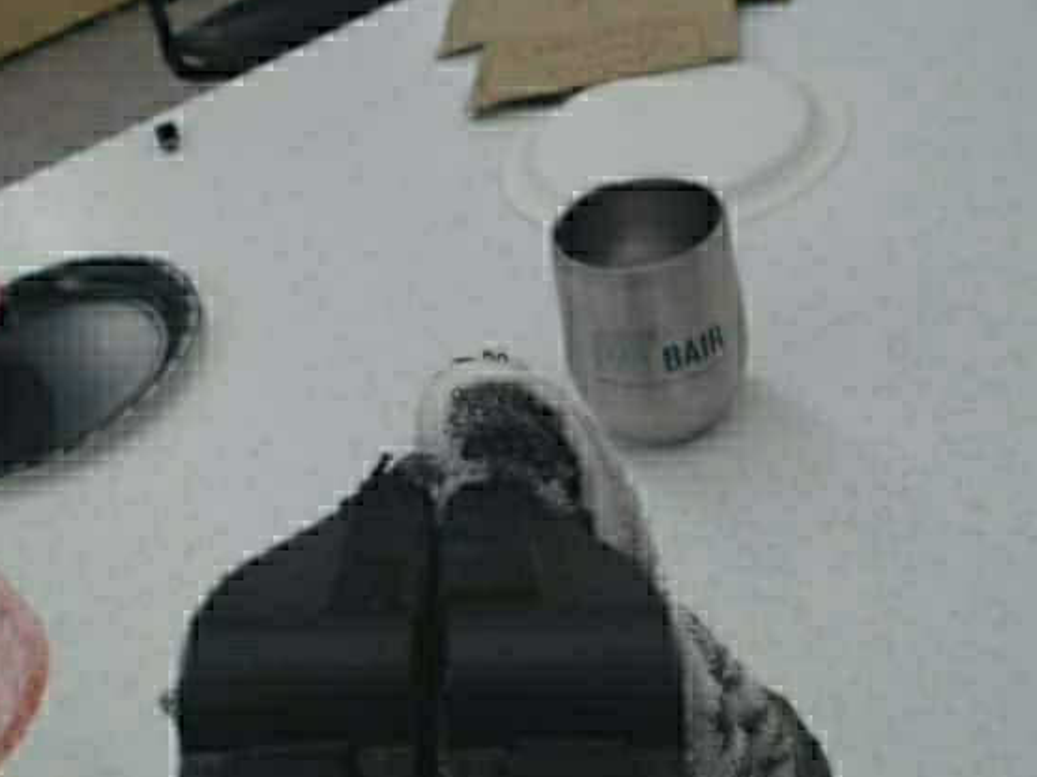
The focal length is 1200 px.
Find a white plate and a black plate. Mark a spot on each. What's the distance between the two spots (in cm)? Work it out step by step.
White plate: at (744, 130), depth ~ 72.7 cm
Black plate: at (90, 332), depth ~ 72.9 cm
Offset in the image plane ~ 41.6 cm
Depth offset = 72.9 - 72.7 = 0.2 cm
Distance = sqrt(offset in the image plane**2 + depth offset**2) = sqrt(41.6**2 + 0.2**2) = 41.6 cm
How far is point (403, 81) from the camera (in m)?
0.899
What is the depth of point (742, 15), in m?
0.850
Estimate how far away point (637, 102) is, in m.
0.778
